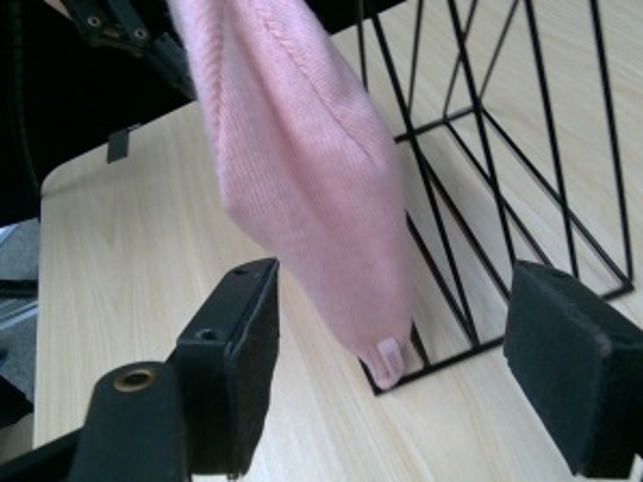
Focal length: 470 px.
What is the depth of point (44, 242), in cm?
41.9
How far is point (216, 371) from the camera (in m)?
0.07
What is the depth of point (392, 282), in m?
0.21
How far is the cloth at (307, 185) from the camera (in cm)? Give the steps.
Actual size ≈ 6.9 cm
Opposite edges: (226, 208), (398, 161)
Apparent size = √((398 - 226)² + (208 - 161)²) = 178 px
Depth = focal length × actual size / apparent size = 470 × 6.9 / 178 = 18.2 cm
